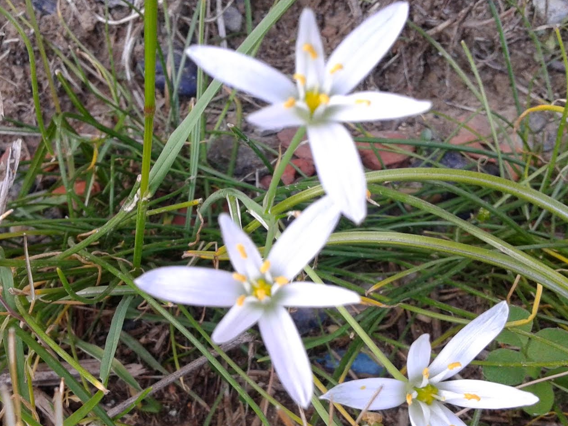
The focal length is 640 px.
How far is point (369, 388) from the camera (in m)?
0.109
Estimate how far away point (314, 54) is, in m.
0.094
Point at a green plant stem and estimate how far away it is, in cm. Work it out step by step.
Location: (281, 169)
Opposite edges: (264, 211), (301, 127)
Apparent size = √((301 − 264)² + (211 − 127)²) = 92 px
Real size ≈ 1.3 cm
Distance from the camera = focal length × real size / apparent size = 640 × 1.3 / 92 = 9.0 cm
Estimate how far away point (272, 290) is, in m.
0.096
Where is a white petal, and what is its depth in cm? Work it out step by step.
Location: (243, 73)
Opposite edges: (186, 50), (295, 95)
Apparent size = √((295 − 186)² + (95 − 50)²) = 118 px
Real size ≈ 1.6 cm
Distance from the camera = focal length × real size / apparent size = 640 × 1.6 / 118 = 8.7 cm
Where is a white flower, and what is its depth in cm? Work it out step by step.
Location: (324, 96)
Opposite edges: (193, 46), (397, 117)
Apparent size = √((397 − 193)² + (117 − 46)²) = 216 px
Real size ≈ 3.0 cm
Distance from the camera = focal length × real size / apparent size = 640 × 3.0 / 216 = 8.9 cm
